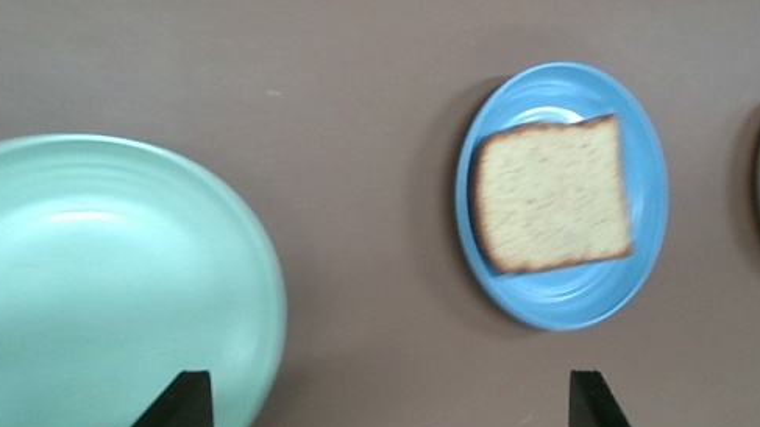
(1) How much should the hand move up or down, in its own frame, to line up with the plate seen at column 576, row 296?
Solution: down 7.2 cm
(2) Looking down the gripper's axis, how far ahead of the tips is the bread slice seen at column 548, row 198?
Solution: 27.6 cm
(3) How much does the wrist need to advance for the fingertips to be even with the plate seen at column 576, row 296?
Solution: 29.2 cm
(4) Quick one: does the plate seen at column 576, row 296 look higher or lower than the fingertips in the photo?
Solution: higher
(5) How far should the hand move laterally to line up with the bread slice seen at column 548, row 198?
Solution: right 9.5 cm
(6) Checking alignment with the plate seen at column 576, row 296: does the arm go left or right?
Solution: right
